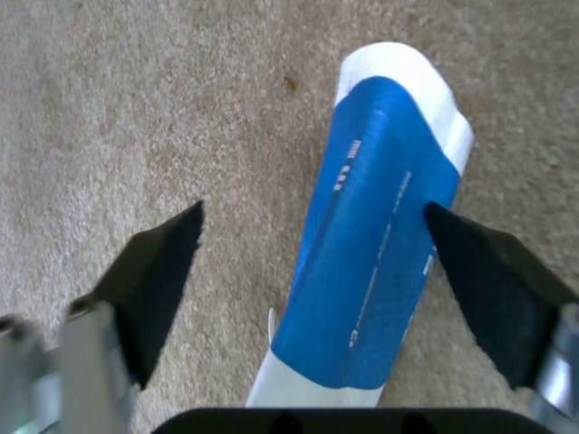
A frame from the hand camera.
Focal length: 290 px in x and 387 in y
Prompt: Which sits in front relative to the camera, the surface at (474, 151) or the surface at (282, 296)?
Response: surface at (474, 151)

Prompt: Depth reading at the surface at (540, 242)? In m, please.
Response: 0.130

Prompt: Tell me the distance from the camera to the surface at (570, 228). In m, please.
Response: 0.125

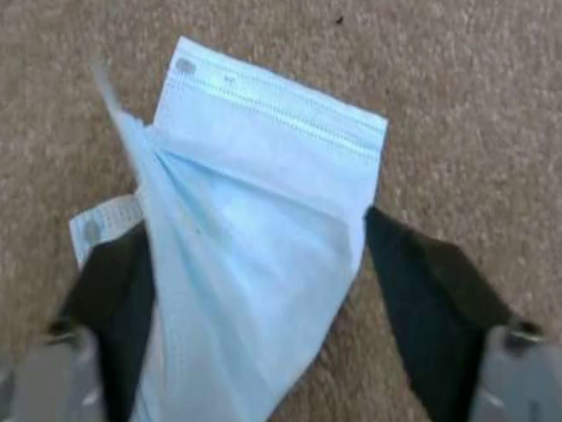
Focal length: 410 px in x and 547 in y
Prompt: Which sits in front relative to the camera, the mask seen at (249, 258) or the surface at (440, 223)?
Response: mask seen at (249, 258)

Prompt: Depth reading at the surface at (278, 200)? In m, please.
Response: 0.148

Prompt: Tell me the distance from the camera to the surface at (317, 174). In m, please.
Response: 0.164

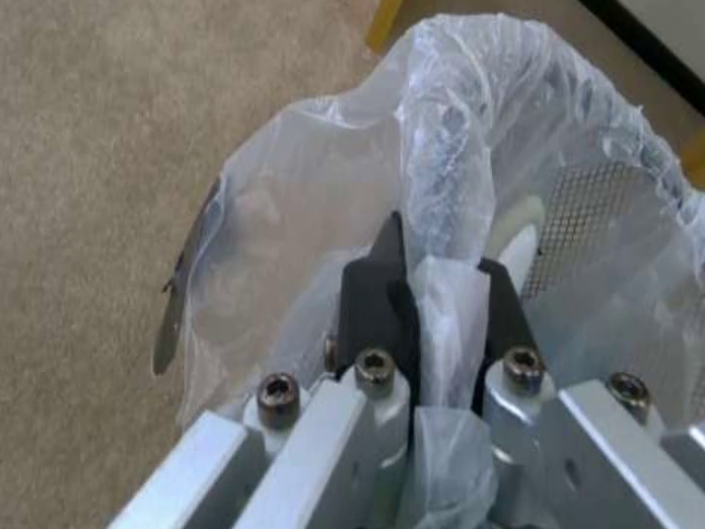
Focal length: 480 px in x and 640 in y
Prompt: Which sits in front relative to the camera, the surface at (146, 161) or the crinkled whitish bag seen at (453, 155)?
Response: crinkled whitish bag seen at (453, 155)

Prompt: Depth reading at the surface at (507, 462)? In m, please.
Response: 0.092

Prompt: Tell me the distance from the camera to the surface at (343, 81). In m, please.
Response: 0.639

